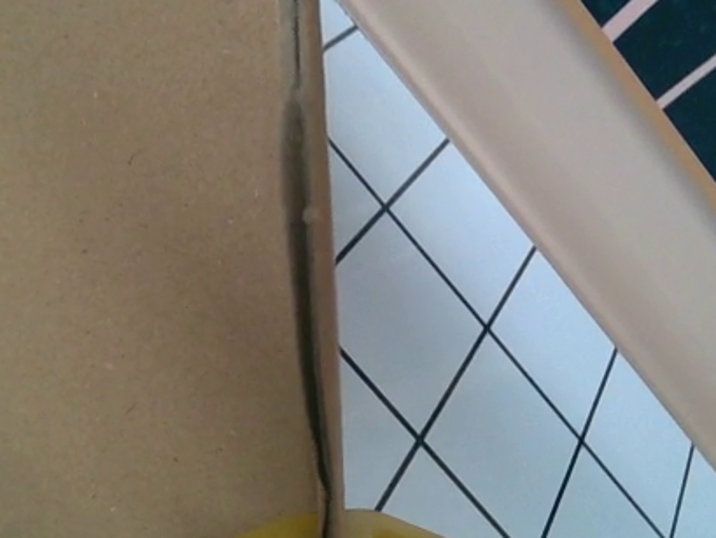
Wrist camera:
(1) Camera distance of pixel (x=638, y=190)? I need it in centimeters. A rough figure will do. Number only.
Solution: 48
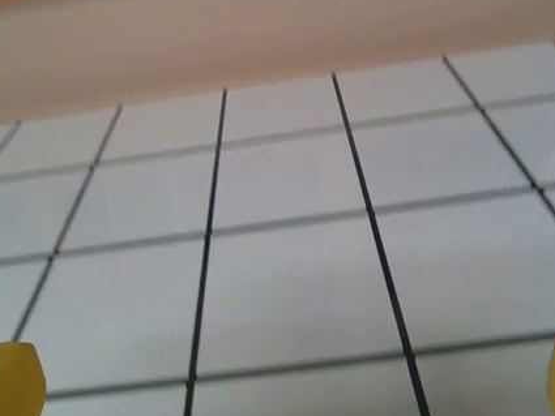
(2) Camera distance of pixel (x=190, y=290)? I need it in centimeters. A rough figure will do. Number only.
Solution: 29
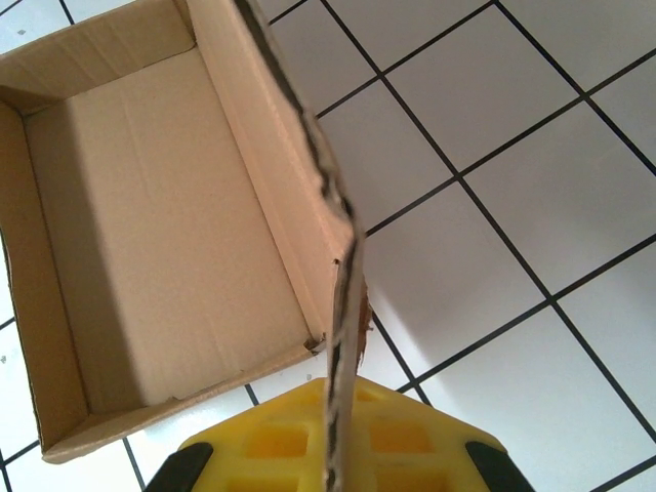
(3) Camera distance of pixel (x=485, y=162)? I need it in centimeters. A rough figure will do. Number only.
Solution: 28
